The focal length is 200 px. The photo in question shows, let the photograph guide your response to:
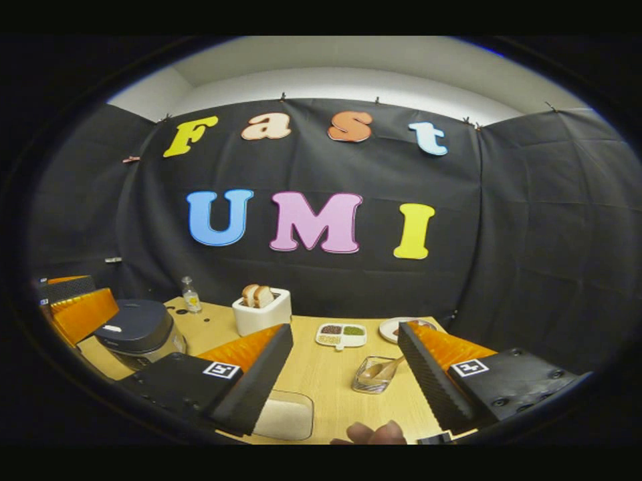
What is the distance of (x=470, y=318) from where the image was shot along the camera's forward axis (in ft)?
2.309

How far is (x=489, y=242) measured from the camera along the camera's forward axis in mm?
680

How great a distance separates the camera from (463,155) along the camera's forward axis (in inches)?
26.78

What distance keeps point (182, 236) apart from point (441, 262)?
46.76 inches

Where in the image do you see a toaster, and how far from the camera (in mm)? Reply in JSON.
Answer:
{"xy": [262, 309], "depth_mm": 503}

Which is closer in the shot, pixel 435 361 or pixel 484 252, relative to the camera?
pixel 435 361

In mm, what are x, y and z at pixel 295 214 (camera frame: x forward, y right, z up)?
(754, -98, 110)

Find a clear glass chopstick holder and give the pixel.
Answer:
(372, 376)

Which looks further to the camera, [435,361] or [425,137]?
[425,137]

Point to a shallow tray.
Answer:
(283,419)

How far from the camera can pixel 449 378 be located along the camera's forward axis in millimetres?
52

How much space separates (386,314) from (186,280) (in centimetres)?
86.5

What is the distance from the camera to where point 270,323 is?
20.09 inches

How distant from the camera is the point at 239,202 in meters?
0.762

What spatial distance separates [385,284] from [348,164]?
56.2 centimetres

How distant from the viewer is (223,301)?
0.815 m

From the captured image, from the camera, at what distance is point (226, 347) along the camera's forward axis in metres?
0.097

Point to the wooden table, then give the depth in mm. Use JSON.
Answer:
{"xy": [322, 374], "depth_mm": 385}

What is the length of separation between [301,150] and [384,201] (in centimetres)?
40.1

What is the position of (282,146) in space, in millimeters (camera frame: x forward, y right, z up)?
(730, -168, 439)
